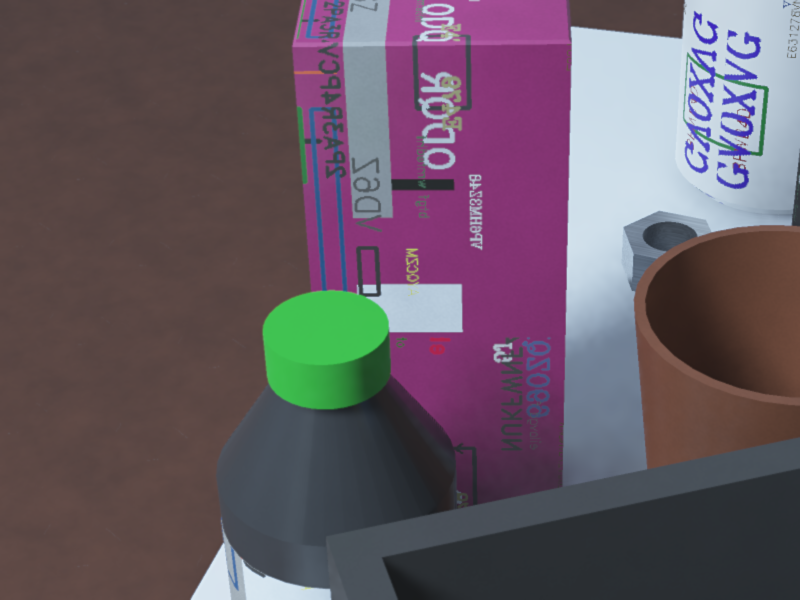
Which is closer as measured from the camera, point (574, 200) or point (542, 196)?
point (542, 196)

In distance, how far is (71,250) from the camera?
2.068 m

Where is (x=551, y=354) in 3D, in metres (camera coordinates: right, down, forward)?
(0.042, 0.015, 0.491)

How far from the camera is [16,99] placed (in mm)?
2372

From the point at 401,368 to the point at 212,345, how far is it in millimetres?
1425

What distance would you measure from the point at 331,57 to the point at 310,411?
0.088m

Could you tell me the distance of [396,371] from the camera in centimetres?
49.6

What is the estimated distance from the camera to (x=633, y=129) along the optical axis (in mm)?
774

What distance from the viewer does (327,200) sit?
1.526 feet

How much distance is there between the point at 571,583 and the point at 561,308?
3.81 inches

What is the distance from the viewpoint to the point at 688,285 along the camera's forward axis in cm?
49.7

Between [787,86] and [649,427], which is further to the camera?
[787,86]

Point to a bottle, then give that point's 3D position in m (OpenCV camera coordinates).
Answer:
(324,449), at (-0.018, 0.035, 0.423)

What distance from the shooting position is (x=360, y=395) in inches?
16.53

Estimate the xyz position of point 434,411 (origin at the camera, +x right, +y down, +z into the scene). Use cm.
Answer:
(1.0, 3.1, 50.4)

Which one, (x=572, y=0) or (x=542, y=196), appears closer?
(x=542, y=196)

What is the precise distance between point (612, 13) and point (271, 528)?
2.165 metres

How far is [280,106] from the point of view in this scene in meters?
2.331
